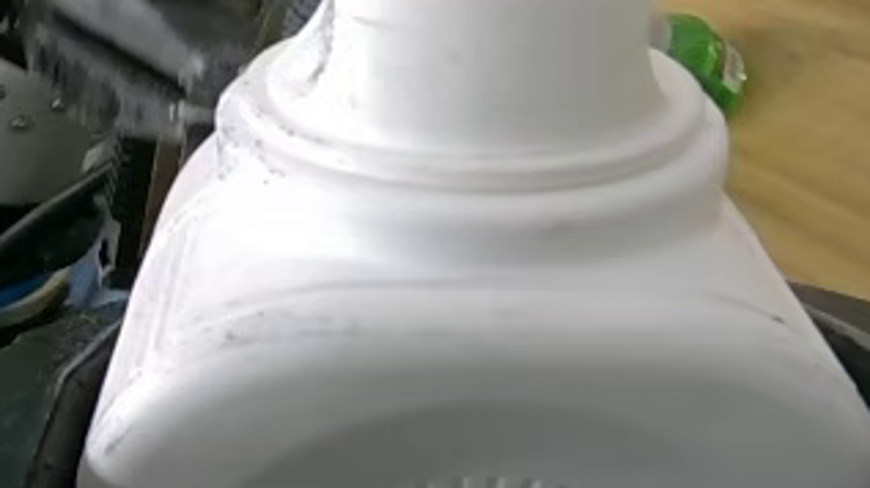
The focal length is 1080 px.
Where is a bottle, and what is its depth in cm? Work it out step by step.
Pixel: (481, 486)
Edge pixels: (105, 383), (849, 383)
Apparent span = 849 − 105 = 744 px
Actual span ≈ 4.9 cm
Depth = focal length × actual span / apparent span = 1080 × 4.9 / 744 = 7.1 cm
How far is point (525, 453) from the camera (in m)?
0.07
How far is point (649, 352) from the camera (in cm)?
6.5
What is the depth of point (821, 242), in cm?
38.0
